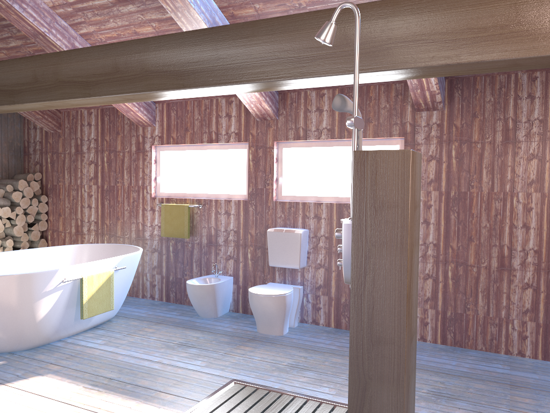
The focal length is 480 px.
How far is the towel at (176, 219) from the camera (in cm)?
513.7
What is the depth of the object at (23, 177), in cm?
612.2
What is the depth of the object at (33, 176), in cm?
621.8
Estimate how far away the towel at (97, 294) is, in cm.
404.3
